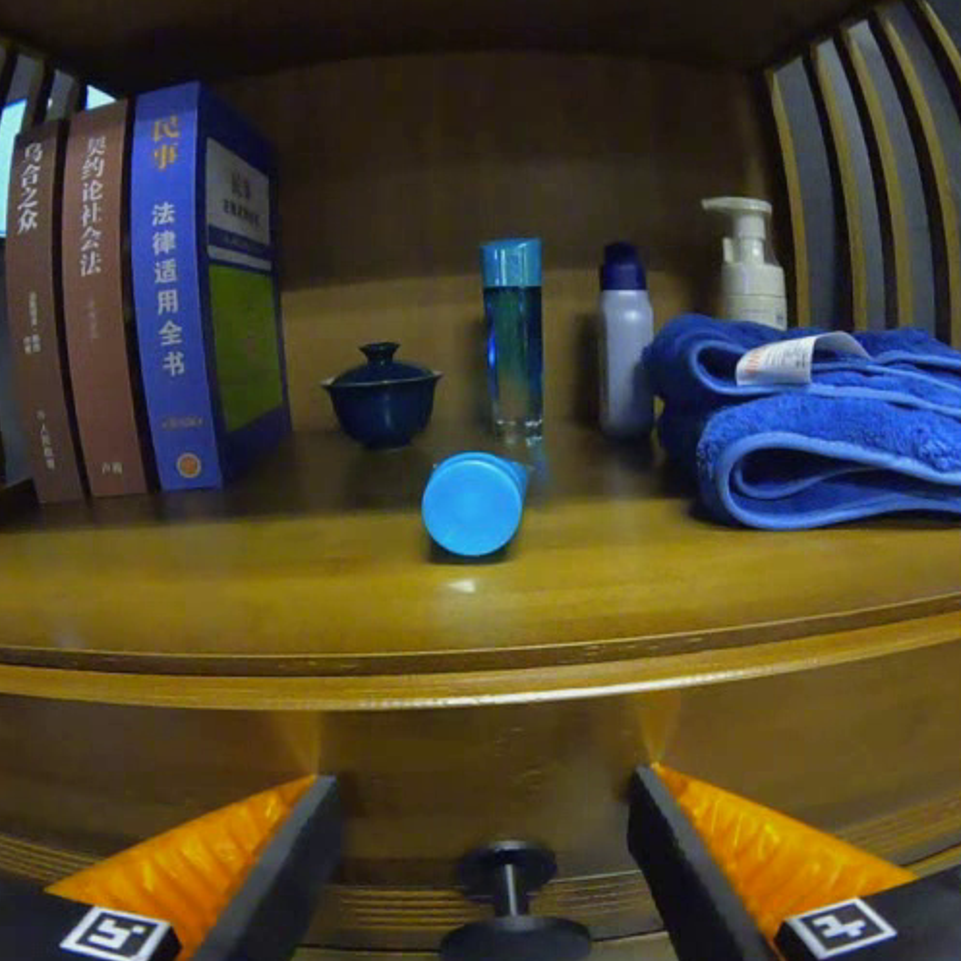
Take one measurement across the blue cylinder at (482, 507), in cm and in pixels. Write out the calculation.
Physical size ≈ 3.0 cm
Opposite edges: (421, 498), (520, 514)
Size in pixels = sqrt((520 - 421)^2 + (514 - 498)^2) = 100 px
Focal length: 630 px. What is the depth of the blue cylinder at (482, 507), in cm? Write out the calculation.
Distance from the camera = focal length * physical size / size in pixels = 630 * 3.0 / 100 = 18.9 cm
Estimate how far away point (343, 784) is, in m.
0.13
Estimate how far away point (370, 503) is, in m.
0.26
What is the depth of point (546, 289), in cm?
42.9
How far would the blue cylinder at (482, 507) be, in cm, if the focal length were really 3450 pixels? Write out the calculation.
Distance from the camera = focal length * physical size / size in pixels = 3450 * 3.0 / 100 = 103.5 cm
